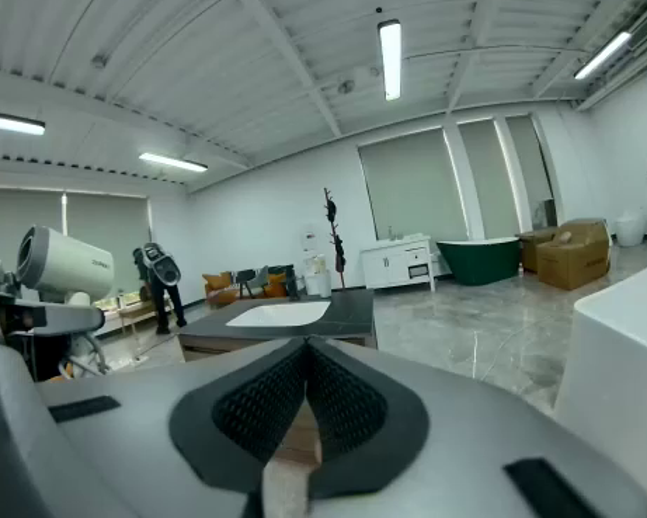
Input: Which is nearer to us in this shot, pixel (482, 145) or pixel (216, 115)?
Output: Pixel (216, 115) is closer.
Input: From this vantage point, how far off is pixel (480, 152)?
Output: It's 2.90 m away.
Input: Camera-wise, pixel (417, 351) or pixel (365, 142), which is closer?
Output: Pixel (417, 351) is closer.
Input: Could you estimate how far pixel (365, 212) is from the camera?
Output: It's 3.50 m away.
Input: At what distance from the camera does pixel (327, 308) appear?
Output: Approximately 0.88 m.
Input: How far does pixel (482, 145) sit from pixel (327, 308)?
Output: About 4.00 m.
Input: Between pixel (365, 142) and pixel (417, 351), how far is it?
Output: Straight line: 3.27 m.
